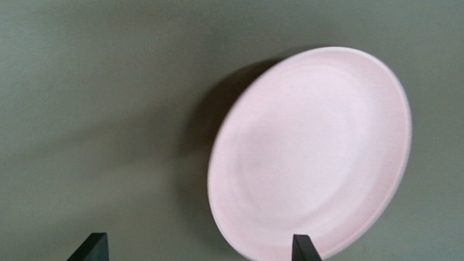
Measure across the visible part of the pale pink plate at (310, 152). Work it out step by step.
Physical size ~ 19.8 cm
Edge pixels: (232, 246), (386, 66)
Size in pixels = sqrt((386 - 232)**2 + (246 - 66)**2) = 237 px
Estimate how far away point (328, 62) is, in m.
0.27
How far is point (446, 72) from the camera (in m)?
0.34
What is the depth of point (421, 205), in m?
0.38
